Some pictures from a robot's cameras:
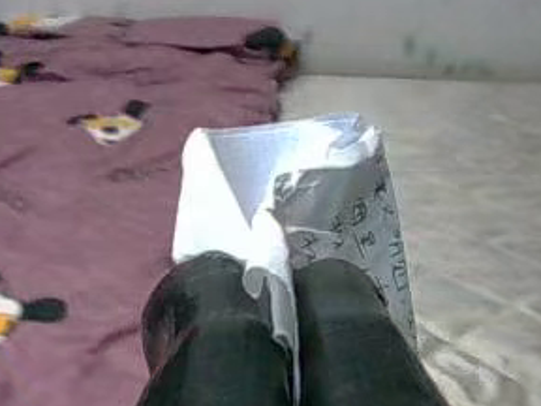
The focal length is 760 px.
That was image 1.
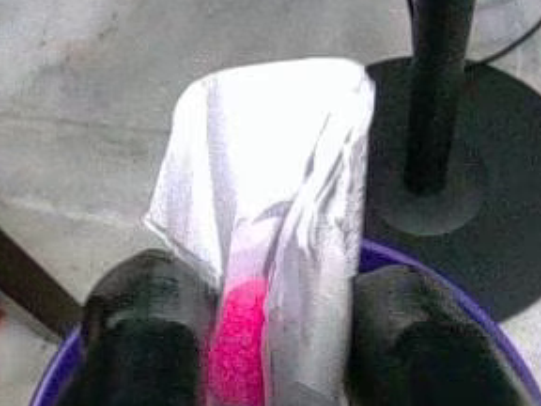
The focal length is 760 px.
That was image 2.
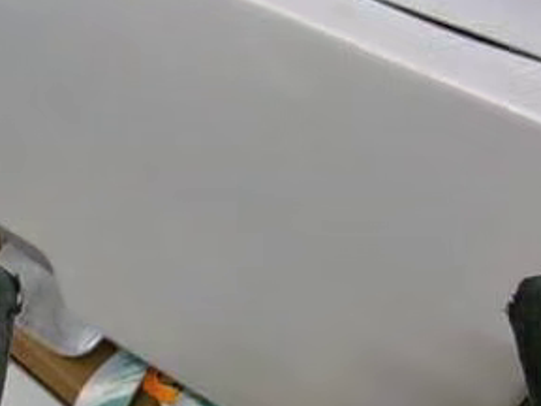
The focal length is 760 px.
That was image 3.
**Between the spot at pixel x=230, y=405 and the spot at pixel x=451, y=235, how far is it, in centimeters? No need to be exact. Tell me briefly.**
Estimated: 11 centimeters.

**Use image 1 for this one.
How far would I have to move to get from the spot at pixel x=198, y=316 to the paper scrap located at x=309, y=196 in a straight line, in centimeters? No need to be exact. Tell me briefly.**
Approximately 4 centimeters.

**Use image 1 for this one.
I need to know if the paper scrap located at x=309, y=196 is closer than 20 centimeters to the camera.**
yes

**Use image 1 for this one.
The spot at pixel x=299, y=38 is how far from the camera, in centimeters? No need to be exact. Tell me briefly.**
The camera is 139 centimeters from the spot at pixel x=299, y=38.

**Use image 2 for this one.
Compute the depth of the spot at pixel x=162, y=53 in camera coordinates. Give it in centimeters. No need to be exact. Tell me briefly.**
Estimated at 85 centimeters.

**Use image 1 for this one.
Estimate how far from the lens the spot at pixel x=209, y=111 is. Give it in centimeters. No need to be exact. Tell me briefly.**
About 113 centimeters.

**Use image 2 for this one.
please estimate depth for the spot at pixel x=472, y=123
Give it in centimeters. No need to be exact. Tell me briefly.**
Somewhere near 74 centimeters.

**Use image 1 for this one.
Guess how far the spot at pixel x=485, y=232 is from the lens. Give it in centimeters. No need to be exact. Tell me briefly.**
The spot at pixel x=485, y=232 sits about 91 centimeters away.

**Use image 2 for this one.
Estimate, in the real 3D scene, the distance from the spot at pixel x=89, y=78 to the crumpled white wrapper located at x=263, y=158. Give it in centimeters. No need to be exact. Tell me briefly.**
Straight line: 78 centimeters.

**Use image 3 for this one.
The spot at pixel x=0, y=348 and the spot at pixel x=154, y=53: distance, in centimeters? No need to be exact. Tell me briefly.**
roughly 12 centimeters

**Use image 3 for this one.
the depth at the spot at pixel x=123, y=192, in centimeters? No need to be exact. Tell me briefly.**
Roughly 22 centimeters.

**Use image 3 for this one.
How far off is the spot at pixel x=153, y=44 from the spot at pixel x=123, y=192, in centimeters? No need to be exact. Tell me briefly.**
Somewhere around 5 centimeters.

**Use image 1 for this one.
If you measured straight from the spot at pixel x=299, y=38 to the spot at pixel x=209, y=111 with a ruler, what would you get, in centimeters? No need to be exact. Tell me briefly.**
Best guess: 34 centimeters.

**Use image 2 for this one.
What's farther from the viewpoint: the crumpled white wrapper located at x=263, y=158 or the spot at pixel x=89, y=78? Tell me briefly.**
That would be the spot at pixel x=89, y=78.

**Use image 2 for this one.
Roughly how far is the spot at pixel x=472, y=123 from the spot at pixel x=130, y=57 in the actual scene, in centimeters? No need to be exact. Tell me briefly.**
Around 37 centimeters.

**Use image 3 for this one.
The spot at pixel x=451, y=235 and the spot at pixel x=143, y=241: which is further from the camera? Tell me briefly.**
The spot at pixel x=143, y=241 is the more distant one.

